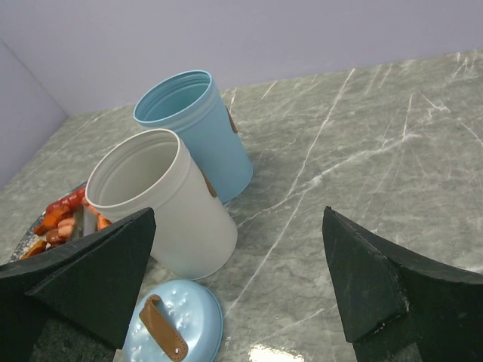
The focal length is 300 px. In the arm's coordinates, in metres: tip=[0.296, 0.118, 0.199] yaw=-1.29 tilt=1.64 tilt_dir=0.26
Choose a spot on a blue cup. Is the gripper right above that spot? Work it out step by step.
Blue cup: at (183, 115)
Going straight down, the gripper lands at: (312, 332)
Error right in the image ≈ -0.084 m
Error up in the image ≈ 0.186 m
Image right, in the arm's axes = (cos(yaw), sin(yaw)) = (cos(-1.29), sin(-1.29)) = (0.277, -0.961)
Image up, in the arm's axes = (-sin(yaw), cos(yaw)) = (0.961, 0.277)
Move = error right * image right + error up * image up = -0.084 * (0.277, -0.961) + 0.186 * (0.961, 0.277) = (0.155, 0.132) m
Target = tip + move = (0.296, 0.118) + (0.155, 0.132) = (0.451, 0.250) m
Distance to move = sqrt(0.155^2 + 0.132^2) = 0.204 m
Lined up (within 0.02 m)? 0.204 >= 0.02, so no
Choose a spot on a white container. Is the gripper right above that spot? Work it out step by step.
White container: at (149, 171)
Going straight down, the gripper lands at: (312, 332)
Error right in the image ≈ -0.147 m
Error up in the image ≈ 0.160 m
Image right, in the arm's axes = (cos(yaw), sin(yaw)) = (cos(-1.29), sin(-1.29)) = (0.277, -0.961)
Image up, in the arm's axes = (-sin(yaw), cos(yaw)) = (0.961, 0.277)
Move = error right * image right + error up * image up = -0.147 * (0.277, -0.961) + 0.160 * (0.961, 0.277) = (0.113, 0.186) m
Target = tip + move = (0.296, 0.118) + (0.113, 0.186) = (0.409, 0.304) m
Distance to move = sqrt(0.113^2 + 0.186^2) = 0.218 m
Lined up (within 0.02 m)? 0.218 >= 0.02, so no
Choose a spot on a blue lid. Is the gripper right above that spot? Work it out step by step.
Blue lid: at (189, 305)
Going straight down, the gripper lands at: (312, 332)
Error right in the image ≈ -0.120 m
Error up in the image ≈ 0.029 m
Image right, in the arm's axes = (cos(yaw), sin(yaw)) = (cos(-1.29), sin(-1.29)) = (0.277, -0.961)
Image up, in the arm's axes = (-sin(yaw), cos(yaw)) = (0.961, 0.277)
Move = error right * image right + error up * image up = -0.120 * (0.277, -0.961) + 0.029 * (0.961, 0.277) = (-0.005, 0.123) m
Target = tip + move = (0.296, 0.118) + (-0.005, 0.123) = (0.291, 0.241) m
Distance to move = sqrt((-0.005)^2 + 0.123^2) = 0.123 m
Lined up (within 0.02 m)? 0.123 >= 0.02, so no
